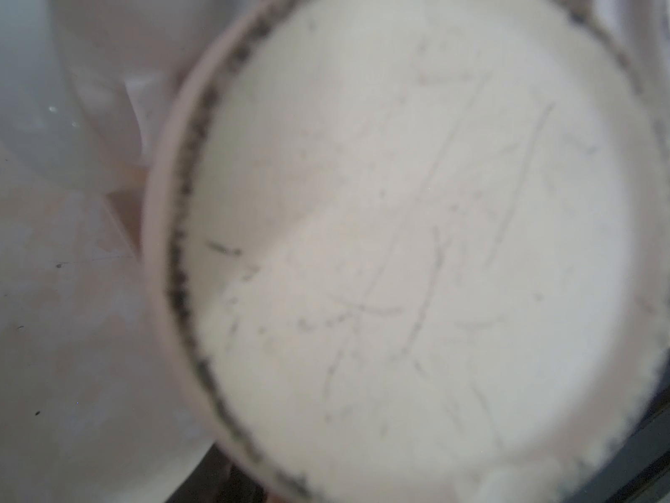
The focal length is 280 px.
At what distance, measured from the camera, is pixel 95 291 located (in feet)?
0.383

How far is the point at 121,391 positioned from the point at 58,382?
0.079 feet

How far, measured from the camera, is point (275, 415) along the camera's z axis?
0.044m

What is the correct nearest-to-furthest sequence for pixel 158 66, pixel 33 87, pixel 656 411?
pixel 33 87 < pixel 158 66 < pixel 656 411

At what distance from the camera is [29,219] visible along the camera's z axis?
111 millimetres

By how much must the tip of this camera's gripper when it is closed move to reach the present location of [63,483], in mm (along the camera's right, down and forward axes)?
(-112, 44, 24)

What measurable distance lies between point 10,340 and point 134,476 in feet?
0.240

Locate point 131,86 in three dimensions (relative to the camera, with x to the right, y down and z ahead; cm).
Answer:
(-8.3, -6.3, 11.1)

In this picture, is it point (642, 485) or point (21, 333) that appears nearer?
point (21, 333)

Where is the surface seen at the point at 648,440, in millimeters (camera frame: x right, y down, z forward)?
(172, 97, 161)

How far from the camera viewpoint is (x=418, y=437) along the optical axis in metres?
0.045

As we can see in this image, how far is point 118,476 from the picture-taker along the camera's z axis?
0.123 metres

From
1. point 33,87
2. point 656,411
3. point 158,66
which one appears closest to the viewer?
point 33,87

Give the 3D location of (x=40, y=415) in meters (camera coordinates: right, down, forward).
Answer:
(-0.121, 0.063, 0.117)

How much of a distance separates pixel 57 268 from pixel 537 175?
163mm

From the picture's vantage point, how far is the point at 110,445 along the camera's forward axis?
0.122 m

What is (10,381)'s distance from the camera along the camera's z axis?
115 millimetres

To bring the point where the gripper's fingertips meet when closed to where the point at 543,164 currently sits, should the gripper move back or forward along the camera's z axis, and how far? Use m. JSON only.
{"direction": "back", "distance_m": 0.049}

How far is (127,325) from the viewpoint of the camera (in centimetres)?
12.0

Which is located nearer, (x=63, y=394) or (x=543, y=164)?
(x=543, y=164)

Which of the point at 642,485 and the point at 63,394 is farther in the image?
the point at 642,485

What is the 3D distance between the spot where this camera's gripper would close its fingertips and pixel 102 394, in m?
0.100

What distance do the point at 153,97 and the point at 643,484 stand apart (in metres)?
0.307

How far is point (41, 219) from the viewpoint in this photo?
0.112 m

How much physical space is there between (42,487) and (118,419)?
38mm

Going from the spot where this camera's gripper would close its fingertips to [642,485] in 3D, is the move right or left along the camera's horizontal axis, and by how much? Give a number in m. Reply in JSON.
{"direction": "right", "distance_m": 0.170}

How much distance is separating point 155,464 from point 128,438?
0.016m
